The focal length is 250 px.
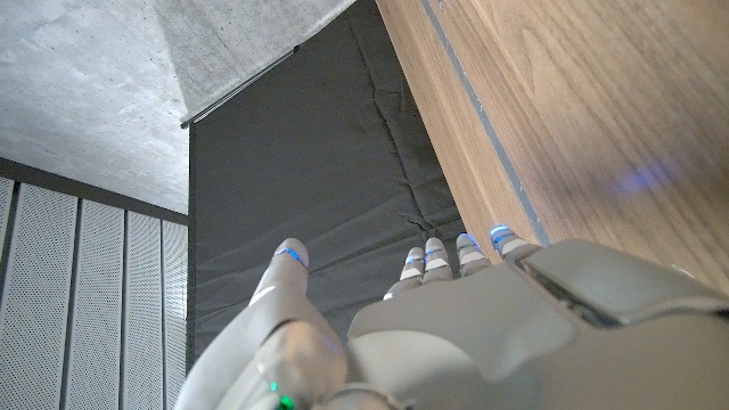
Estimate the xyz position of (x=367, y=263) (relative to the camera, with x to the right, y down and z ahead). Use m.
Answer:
(0.004, 0.107, 0.638)

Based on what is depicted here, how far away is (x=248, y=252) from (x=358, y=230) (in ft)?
1.204

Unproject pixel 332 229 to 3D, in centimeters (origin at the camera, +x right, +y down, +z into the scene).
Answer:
(-9.3, 3.0, 69.5)

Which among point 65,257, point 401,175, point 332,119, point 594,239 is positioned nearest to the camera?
point 594,239

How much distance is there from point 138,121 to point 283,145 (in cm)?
71.5

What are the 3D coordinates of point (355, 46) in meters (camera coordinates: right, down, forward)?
(-0.032, -0.512, 0.819)

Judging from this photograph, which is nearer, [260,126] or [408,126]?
[408,126]

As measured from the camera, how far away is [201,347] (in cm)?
74.4

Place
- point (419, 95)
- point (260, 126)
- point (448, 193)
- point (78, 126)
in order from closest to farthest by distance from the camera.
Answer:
point (419, 95)
point (448, 193)
point (260, 126)
point (78, 126)

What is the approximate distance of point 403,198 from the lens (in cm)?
63.3

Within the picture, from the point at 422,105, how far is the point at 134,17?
0.898 m

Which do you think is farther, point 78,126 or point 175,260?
point 175,260

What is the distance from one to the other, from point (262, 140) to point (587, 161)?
917mm

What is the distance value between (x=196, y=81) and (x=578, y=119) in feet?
3.971

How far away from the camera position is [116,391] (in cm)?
115.3

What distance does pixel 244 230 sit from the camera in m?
0.811

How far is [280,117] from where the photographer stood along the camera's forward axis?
88.4 centimetres

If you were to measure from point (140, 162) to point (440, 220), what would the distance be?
147.0 cm

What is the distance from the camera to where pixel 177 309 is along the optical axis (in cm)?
153.6

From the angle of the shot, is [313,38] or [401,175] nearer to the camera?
[401,175]

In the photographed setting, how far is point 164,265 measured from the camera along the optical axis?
60.63 inches

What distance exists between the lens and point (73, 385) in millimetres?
1028

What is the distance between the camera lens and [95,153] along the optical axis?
1.129m
